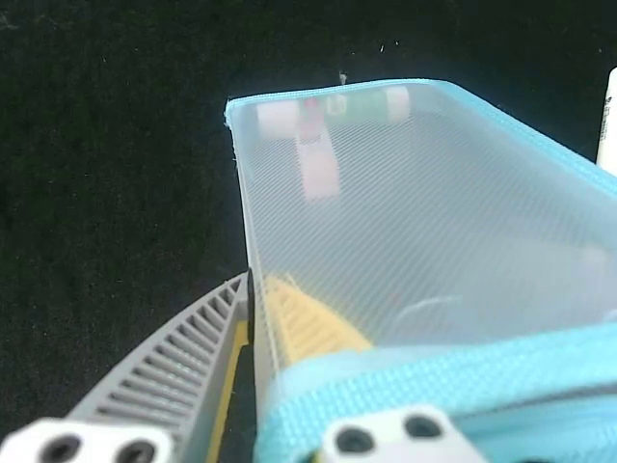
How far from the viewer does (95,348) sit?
0.757 ft

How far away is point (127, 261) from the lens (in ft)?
0.754

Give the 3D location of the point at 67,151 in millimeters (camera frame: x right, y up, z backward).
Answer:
(-118, 38, -227)

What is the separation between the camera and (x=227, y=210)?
0.230 meters

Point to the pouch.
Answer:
[414, 222]

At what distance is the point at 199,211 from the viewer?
0.755 feet

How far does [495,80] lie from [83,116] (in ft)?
0.706

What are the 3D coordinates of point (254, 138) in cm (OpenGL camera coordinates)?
(-2.3, 4.6, -23.1)

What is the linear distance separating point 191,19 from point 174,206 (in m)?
0.096

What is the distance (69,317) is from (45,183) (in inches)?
2.77

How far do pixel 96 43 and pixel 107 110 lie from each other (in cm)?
3.4

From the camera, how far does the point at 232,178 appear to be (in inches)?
9.05

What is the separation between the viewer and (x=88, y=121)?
0.226 m

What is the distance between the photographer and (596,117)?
0.235m

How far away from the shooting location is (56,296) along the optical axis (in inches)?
9.02
